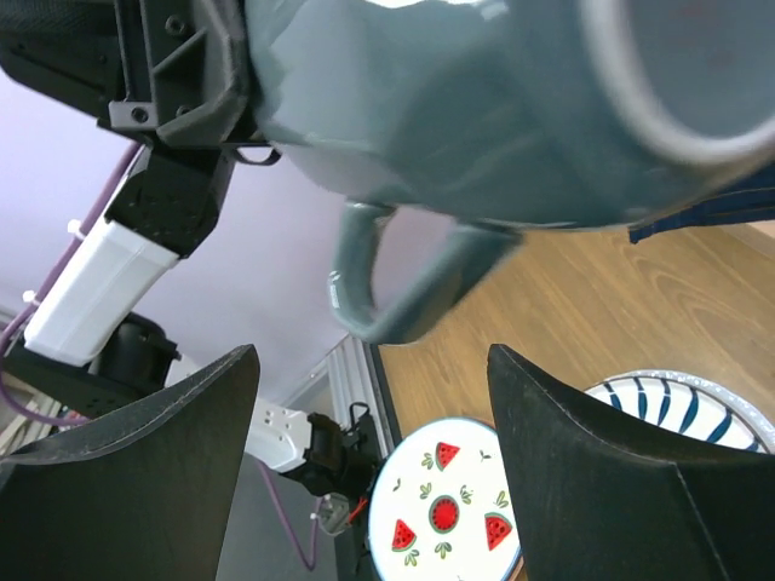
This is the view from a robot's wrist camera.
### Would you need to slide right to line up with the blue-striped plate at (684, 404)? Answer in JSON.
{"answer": true}

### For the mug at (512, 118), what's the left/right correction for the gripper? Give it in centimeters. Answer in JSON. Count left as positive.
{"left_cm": -2.3}

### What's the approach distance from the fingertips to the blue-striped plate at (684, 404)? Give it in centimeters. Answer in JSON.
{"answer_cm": 10.4}

